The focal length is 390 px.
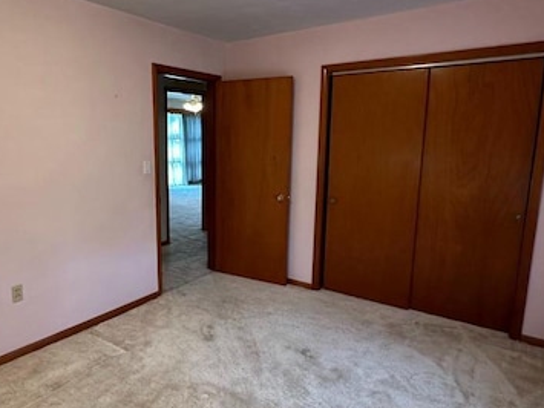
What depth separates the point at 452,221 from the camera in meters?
3.10

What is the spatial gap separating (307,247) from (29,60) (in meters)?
2.63

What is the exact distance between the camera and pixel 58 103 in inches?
92.3

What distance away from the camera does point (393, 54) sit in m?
3.10

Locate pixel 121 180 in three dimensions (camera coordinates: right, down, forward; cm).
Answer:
(-116, -18, 285)

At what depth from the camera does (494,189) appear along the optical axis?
293cm

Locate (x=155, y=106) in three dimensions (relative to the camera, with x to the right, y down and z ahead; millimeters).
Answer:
(-956, -785, 3045)

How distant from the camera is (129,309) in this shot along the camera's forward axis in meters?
3.03

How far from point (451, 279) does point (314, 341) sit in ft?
3.88

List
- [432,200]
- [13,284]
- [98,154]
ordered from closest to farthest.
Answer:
[13,284] → [98,154] → [432,200]

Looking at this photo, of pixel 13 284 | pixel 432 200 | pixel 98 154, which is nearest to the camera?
pixel 13 284

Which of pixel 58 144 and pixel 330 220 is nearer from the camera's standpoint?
pixel 58 144

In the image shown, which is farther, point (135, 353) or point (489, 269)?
point (489, 269)

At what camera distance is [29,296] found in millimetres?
2321

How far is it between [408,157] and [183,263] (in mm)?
2524

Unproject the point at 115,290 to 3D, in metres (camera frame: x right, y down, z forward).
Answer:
(-1.23, 0.67, 2.92)

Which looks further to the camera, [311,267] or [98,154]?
[311,267]

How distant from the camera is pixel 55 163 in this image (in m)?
2.38

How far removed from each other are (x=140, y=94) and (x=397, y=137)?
79.5 inches

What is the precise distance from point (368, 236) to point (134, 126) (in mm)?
2111

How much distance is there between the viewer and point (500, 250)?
2980mm

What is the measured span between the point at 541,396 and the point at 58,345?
284 cm

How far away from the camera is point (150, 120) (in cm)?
301
